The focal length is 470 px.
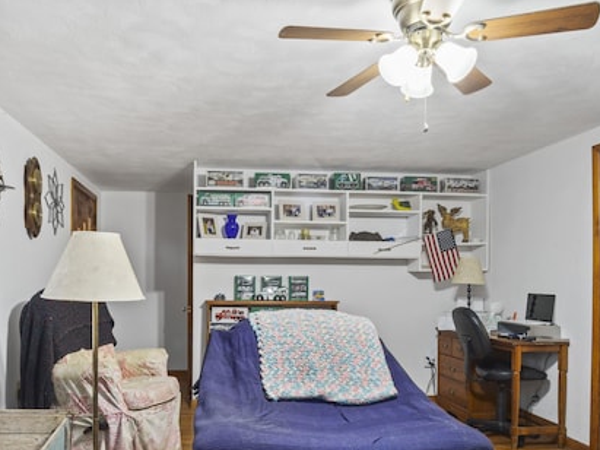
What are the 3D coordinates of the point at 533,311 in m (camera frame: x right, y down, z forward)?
(1.95, 0.74, 4.11)

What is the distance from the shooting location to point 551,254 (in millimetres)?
4055

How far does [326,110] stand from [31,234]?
89.7 inches

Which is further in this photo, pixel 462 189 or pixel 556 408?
pixel 462 189

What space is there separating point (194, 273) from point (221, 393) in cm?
260

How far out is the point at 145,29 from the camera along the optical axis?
6.57ft

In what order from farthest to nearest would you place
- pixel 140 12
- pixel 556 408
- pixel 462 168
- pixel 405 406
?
pixel 462 168 → pixel 556 408 → pixel 405 406 → pixel 140 12

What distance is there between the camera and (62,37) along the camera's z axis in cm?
203

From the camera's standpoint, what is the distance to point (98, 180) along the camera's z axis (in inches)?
200

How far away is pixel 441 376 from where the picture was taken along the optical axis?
4.61 meters

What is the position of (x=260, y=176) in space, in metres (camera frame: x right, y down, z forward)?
(-0.40, -0.47, 4.63)

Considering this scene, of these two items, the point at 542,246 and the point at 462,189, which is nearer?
the point at 542,246

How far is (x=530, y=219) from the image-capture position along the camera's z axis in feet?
14.2

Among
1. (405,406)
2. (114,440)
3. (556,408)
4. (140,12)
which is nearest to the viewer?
(140,12)

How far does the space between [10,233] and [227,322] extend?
6.90ft

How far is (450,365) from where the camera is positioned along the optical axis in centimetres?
443

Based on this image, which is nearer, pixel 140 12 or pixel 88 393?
pixel 140 12

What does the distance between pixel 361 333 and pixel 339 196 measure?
2.38 metres

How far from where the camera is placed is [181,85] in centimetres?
259

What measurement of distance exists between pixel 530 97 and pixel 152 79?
86.0 inches

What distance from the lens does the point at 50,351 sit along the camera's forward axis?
2.71m

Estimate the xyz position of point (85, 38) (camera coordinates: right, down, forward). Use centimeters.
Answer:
(-96, -83, 206)

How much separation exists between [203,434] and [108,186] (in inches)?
174
